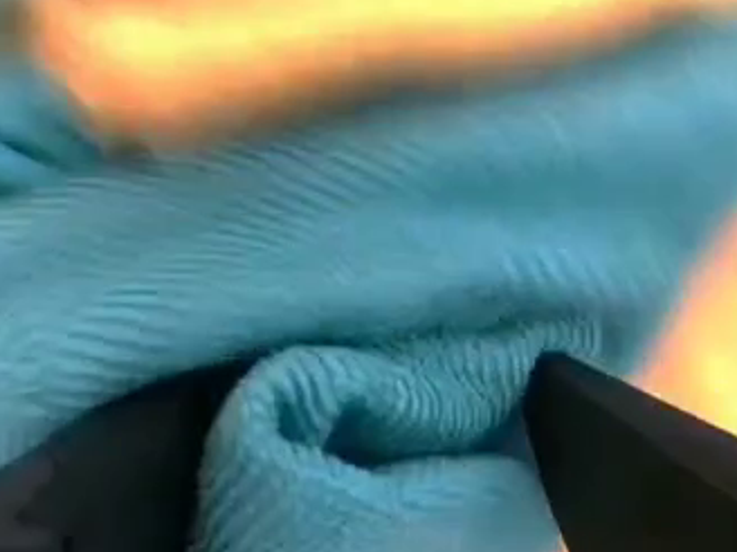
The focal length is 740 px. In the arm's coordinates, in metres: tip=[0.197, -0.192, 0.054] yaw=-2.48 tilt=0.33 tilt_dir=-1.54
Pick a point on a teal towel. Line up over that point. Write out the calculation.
Teal towel: pixel (342, 214)
Spot straight below the gripper: (391, 383)
Offset right in the picture ≈ -0.007 m
Offset up in the picture ≈ 0.025 m
Picture right, in the arm's axes = (cos(yaw), sin(yaw)) = (cos(-2.48), sin(-2.48)) = (-0.789, -0.614)
Picture up, in the arm's axes = (-sin(yaw), cos(yaw)) = (0.614, -0.789)
Move = offset right × picture right + offset up × picture up = -0.007 × (-0.789, -0.614) + 0.025 × (0.614, -0.789) = (0.021, -0.015) m
New position = tip + move = (0.197, -0.192) + (0.021, -0.015) = (0.218, -0.207) m
Length of the move = √(0.021² + (-0.015)²) = 0.026 m
Lined up already (within 0.02 m)? 0.026 ≥ 0.02, so no
